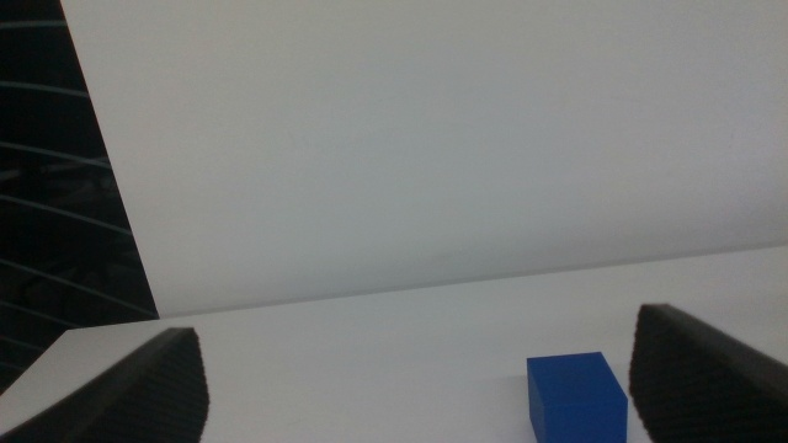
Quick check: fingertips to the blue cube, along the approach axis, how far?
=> About 172 mm.
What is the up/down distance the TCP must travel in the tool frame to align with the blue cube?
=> Down by 149 mm.
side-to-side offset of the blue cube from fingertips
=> Right by 104 mm.
